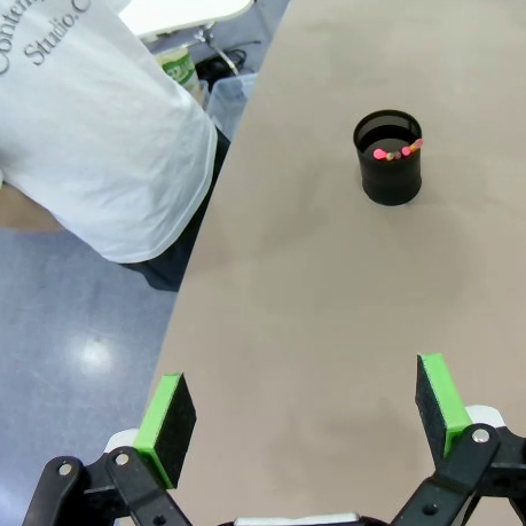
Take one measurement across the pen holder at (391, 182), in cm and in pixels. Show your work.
Physical size ~ 12.4 cm
Edges: (387, 110), (387, 204)
Apparent size = 204 - 110 = 94 px
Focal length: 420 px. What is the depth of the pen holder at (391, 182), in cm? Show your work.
Depth = focal length * physical size / apparent size = 420 * 12.4 / 94 = 55.4 cm
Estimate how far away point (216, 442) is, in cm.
47.4
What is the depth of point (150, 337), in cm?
163.4
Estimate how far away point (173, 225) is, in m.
0.745
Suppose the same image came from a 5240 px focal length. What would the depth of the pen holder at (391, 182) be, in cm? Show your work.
Depth = focal length * physical size / apparent size = 5240 * 12.4 / 94 = 691.2 cm
